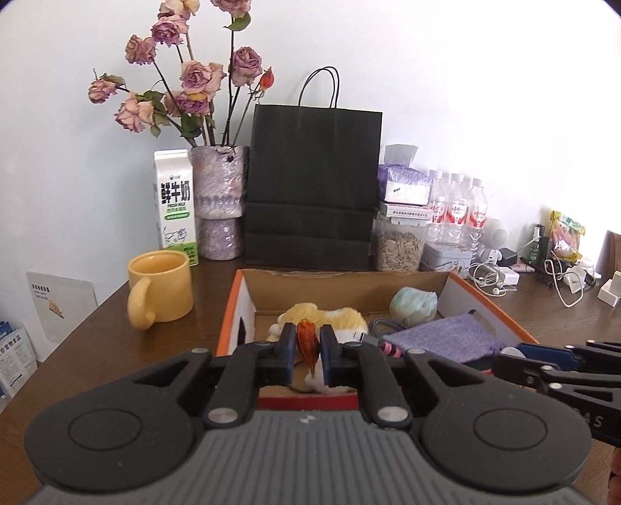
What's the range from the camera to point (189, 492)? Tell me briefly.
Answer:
1.3 in.
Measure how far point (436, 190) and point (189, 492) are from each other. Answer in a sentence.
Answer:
It's about 27.8 in.
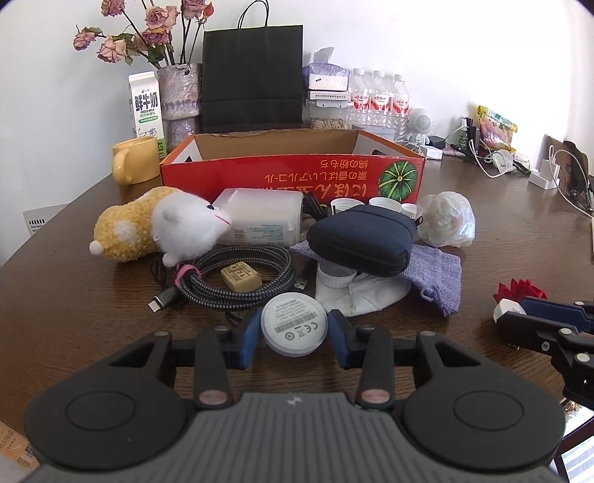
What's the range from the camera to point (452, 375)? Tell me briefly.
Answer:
2.4 in.
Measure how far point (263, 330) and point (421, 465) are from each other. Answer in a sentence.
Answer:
It's about 4.6 in.
